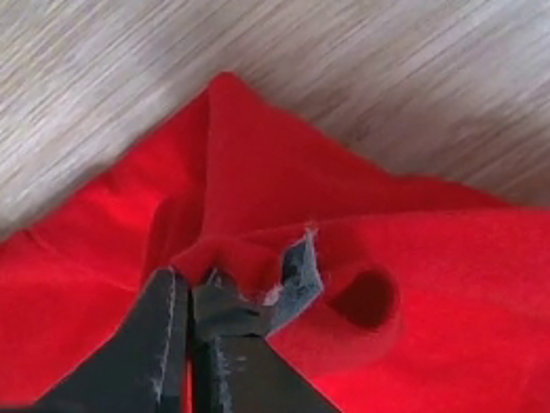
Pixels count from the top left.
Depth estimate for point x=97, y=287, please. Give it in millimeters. around 251 millimeters
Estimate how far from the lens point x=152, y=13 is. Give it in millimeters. around 217 millimeters
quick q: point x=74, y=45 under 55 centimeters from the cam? yes
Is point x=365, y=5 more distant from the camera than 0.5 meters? no
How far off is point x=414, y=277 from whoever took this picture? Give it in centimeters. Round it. around 21 centimeters
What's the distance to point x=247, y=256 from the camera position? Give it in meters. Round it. around 0.16 meters
